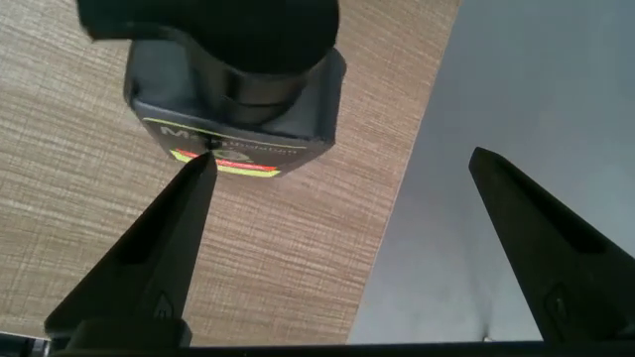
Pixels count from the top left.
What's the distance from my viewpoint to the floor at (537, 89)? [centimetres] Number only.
119.0
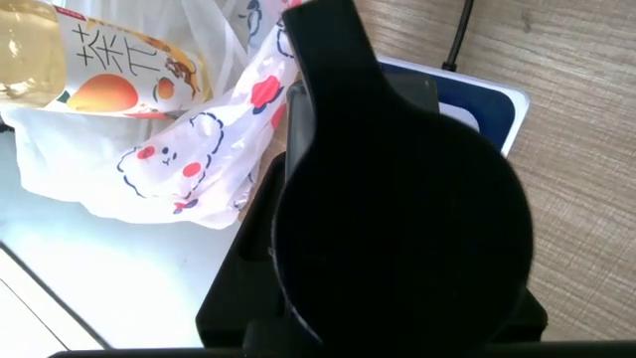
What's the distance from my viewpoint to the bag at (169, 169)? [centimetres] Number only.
25.2
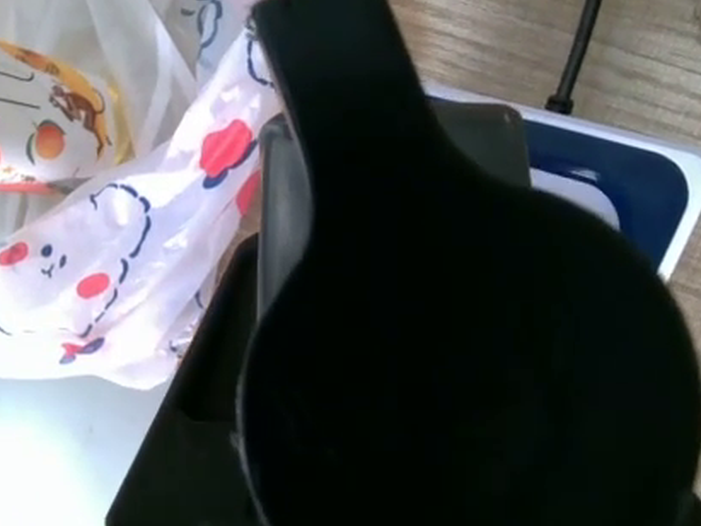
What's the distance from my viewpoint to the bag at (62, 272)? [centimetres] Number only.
23.3
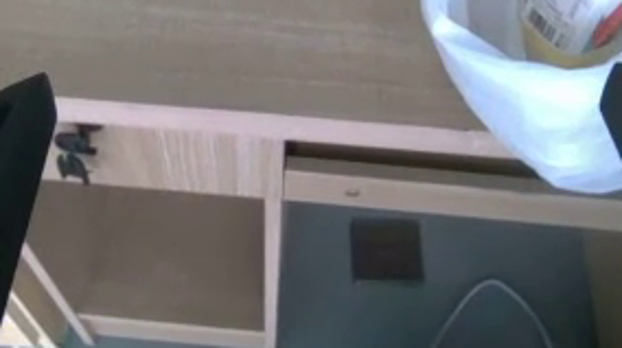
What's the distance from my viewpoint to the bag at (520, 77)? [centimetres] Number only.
38.4
